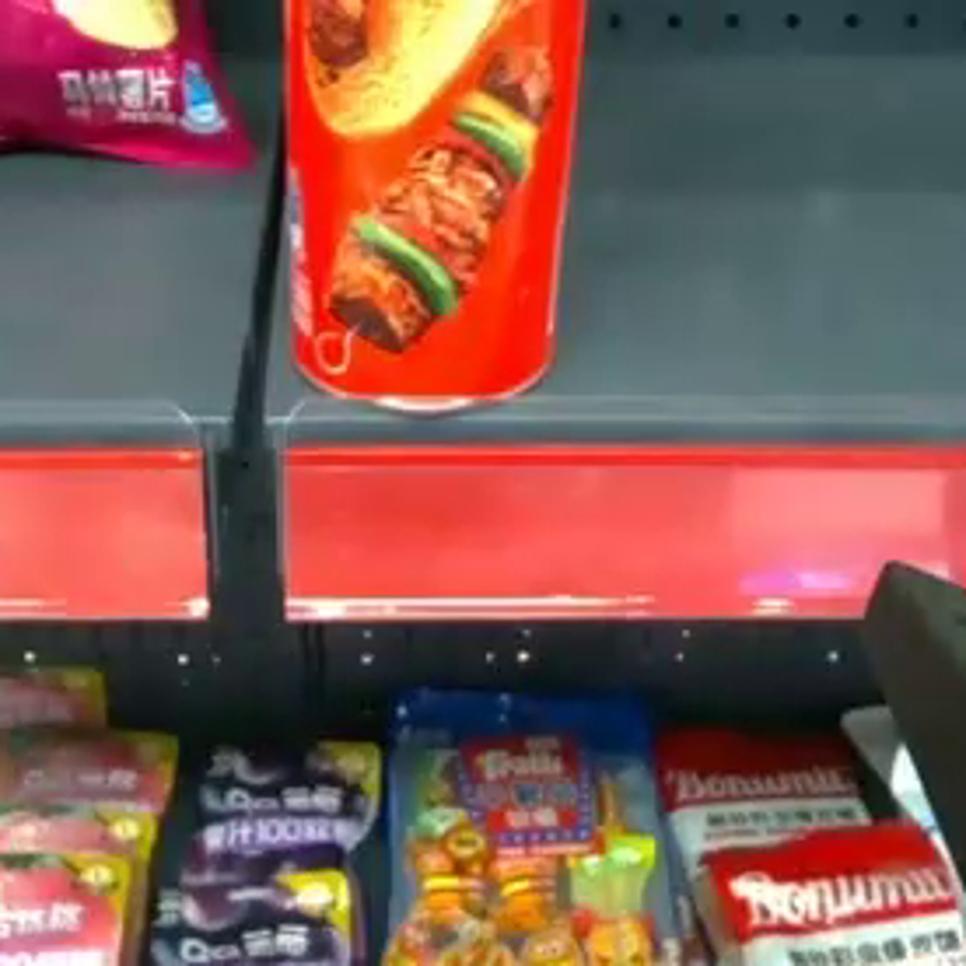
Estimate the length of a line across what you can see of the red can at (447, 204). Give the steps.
Actual size ≈ 5.8 cm
Opposite edges: (295, 204), (565, 204)
Apparent size = 565 - 295 = 270 px
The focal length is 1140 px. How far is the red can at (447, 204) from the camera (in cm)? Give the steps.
Distance from the camera = focal length * actual size / apparent size = 1140 * 5.8 / 270 = 24.5 cm
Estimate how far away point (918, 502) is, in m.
0.258
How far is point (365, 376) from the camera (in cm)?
26.1
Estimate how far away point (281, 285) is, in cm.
30.9
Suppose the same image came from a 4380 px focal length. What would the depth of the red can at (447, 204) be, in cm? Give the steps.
Distance from the camera = focal length * actual size / apparent size = 4380 * 5.8 / 270 = 94.1 cm
